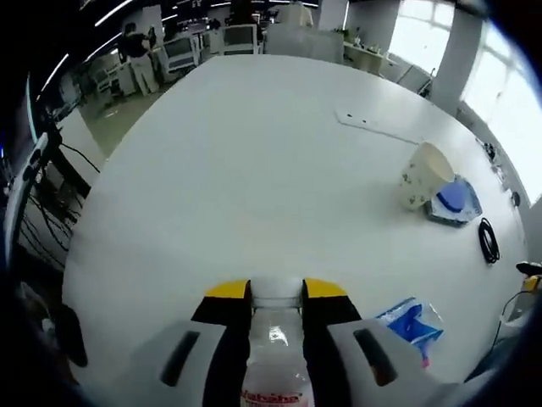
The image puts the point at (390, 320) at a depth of 12.4 centimetres.
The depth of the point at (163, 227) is 17.4 centimetres.
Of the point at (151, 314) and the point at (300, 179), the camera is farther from the point at (300, 179).
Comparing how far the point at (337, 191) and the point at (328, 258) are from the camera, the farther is the point at (337, 191).
